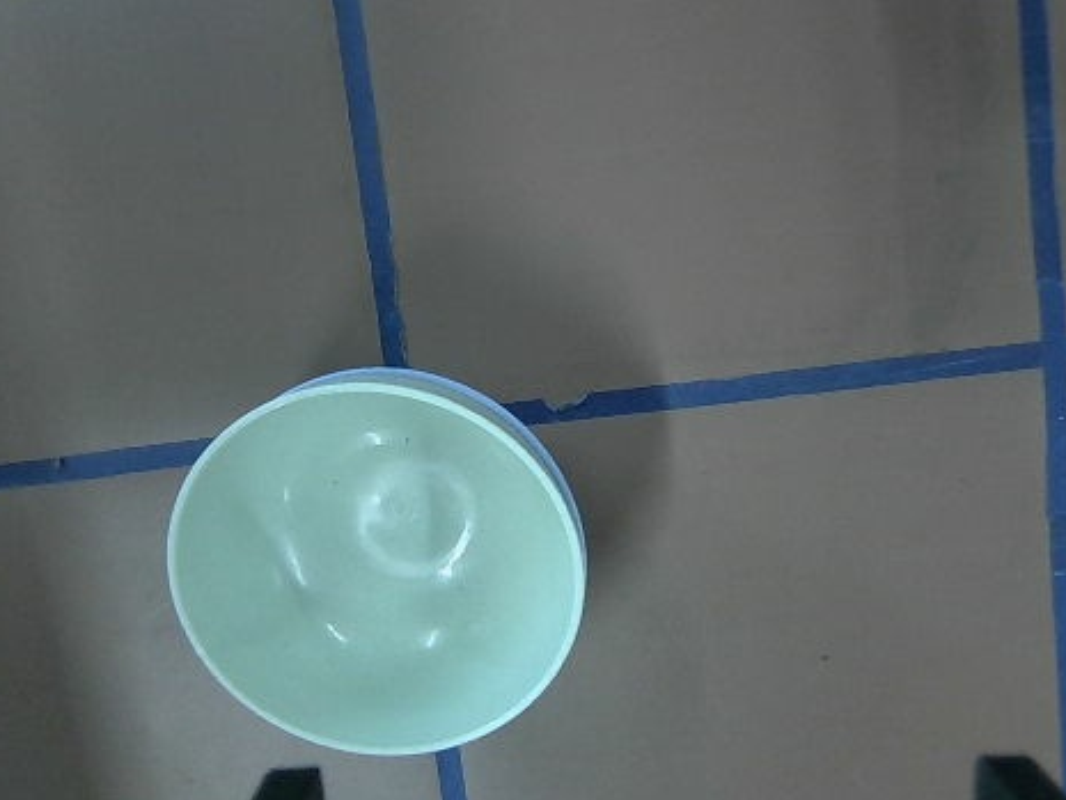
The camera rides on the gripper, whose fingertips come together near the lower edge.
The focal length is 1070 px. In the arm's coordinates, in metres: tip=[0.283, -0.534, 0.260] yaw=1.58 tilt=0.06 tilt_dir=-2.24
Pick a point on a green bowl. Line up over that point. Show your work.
Green bowl: pixel (379, 537)
Spot straight below the gripper: (633, 512)
Gap right in the image: about -0.097 m
Gap up in the image: about -0.006 m
Image right, in the arm's axes = (cos(yaw), sin(yaw)) = (cos(1.58), sin(1.58)) = (-0.009, 1.000)
Image up, in the arm's axes = (-sin(yaw), cos(yaw)) = (-1.000, -0.009)
Move = gap right * image right + gap up * image up = -0.097 * (-0.009, 1.000) + (-0.006) * (-1.000, -0.009) = (0.007, -0.097) m
New position = tip + move = (0.283, -0.534) + (0.007, -0.097) = (0.290, -0.631) m
Distance to move = sqrt(0.007^2 + (-0.097)^2) = 0.097 m
Already lined up (within 0.02 m)? 0.097 >= 0.02, so no
